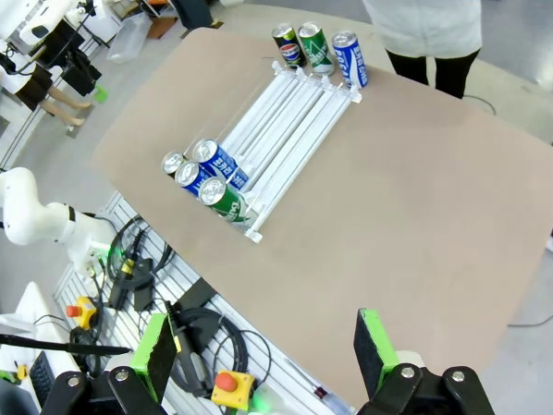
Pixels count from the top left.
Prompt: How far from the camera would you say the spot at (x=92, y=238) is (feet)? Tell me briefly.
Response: I'd estimate 3.0 feet.

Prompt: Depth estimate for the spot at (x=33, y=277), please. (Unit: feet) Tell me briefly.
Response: The depth is 8.0 feet.

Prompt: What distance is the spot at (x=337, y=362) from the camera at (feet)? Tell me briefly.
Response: The camera is 1.7 feet from the spot at (x=337, y=362).

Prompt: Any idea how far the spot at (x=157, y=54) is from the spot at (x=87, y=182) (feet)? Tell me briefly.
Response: Somewhere around 4.4 feet.

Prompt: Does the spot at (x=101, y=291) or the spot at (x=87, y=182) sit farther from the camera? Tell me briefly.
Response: My answer is the spot at (x=87, y=182).

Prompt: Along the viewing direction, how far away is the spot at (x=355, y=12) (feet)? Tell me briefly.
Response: Estimated at 6.8 feet.

